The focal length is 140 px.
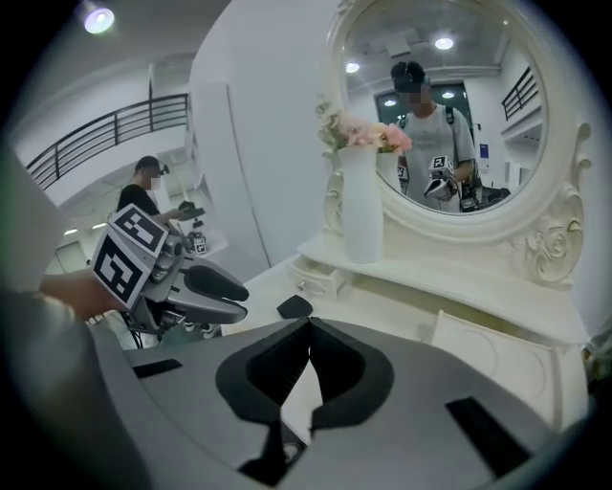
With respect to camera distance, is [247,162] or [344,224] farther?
[247,162]

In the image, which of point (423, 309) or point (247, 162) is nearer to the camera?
point (423, 309)

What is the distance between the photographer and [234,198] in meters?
0.868

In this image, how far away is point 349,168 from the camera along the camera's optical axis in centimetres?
25.2

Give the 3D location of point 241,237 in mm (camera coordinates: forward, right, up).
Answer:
(968, -488, 64)

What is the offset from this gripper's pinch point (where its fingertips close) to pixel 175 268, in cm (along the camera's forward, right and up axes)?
(3.7, -16.4, 2.6)

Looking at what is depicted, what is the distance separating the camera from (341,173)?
0.351 m

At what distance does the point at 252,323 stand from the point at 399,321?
330mm

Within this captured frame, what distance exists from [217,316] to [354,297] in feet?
0.974

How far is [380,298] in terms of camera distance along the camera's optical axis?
0.319m

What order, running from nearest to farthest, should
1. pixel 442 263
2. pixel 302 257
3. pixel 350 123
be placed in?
pixel 350 123
pixel 442 263
pixel 302 257

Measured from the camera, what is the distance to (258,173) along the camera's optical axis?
738 millimetres

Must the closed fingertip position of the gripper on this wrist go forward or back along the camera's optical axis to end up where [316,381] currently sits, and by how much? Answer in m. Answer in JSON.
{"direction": "forward", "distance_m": 0.078}

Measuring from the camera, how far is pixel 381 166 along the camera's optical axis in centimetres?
32.8

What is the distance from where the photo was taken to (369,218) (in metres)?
0.276

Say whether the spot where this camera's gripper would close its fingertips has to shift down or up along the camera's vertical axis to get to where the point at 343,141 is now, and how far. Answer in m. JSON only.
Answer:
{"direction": "up", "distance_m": 0.243}

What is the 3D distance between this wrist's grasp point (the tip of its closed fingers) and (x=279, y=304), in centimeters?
28.1

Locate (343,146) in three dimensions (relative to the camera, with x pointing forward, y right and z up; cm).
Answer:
(23.3, 6.2, 18.4)

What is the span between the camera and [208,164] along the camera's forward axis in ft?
2.294

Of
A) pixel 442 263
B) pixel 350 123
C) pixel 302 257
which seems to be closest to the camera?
pixel 350 123

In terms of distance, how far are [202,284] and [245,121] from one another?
2.961 feet

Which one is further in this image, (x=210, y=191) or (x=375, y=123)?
(x=210, y=191)

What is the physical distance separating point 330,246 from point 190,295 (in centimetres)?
34.6

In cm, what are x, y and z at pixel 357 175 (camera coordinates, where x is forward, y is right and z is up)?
(25.1, 8.9, 13.5)

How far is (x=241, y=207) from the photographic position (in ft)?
2.999

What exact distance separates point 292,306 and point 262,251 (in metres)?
0.850

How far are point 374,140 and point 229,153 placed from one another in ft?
3.053
